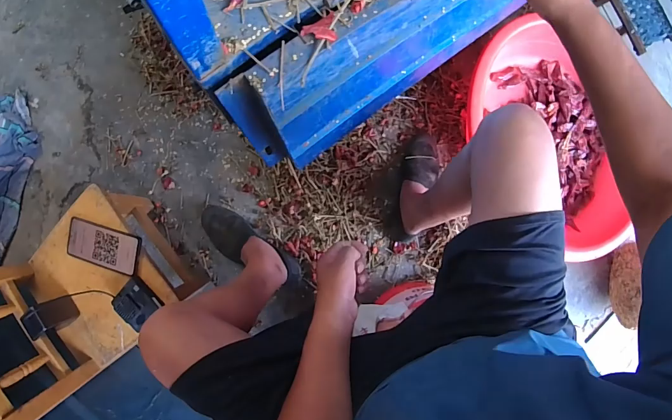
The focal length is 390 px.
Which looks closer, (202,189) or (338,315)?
(338,315)

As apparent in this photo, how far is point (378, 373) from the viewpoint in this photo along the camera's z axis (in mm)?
480

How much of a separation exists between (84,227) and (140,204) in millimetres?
221

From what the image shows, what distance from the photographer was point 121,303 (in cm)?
59.6

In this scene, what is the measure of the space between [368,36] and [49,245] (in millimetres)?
707

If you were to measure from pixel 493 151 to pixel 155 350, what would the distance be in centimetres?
55.3

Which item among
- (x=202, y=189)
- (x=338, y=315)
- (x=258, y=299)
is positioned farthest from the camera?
(x=202, y=189)

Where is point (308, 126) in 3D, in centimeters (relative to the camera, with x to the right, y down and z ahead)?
(-4.1, -12.1, 55.7)

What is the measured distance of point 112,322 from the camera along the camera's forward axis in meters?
0.636

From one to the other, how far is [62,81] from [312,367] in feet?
3.521

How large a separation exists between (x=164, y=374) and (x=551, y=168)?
616 mm

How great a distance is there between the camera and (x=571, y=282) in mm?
1085

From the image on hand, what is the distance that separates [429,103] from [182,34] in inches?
31.93

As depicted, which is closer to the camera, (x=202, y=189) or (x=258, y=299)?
(x=258, y=299)

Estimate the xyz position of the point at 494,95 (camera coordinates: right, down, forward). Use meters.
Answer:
(0.449, -0.320, 1.008)

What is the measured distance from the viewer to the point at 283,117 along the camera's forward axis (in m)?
0.481

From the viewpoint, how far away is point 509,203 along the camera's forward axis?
1.641ft

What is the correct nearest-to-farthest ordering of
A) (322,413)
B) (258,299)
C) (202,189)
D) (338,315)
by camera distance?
1. (322,413)
2. (338,315)
3. (258,299)
4. (202,189)

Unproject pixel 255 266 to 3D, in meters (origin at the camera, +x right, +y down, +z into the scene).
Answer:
(-0.171, 0.122, 0.817)

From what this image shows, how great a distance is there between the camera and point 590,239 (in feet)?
3.064

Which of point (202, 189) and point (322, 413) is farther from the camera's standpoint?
point (202, 189)

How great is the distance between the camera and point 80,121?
922 mm

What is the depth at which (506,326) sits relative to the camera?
46.5 centimetres
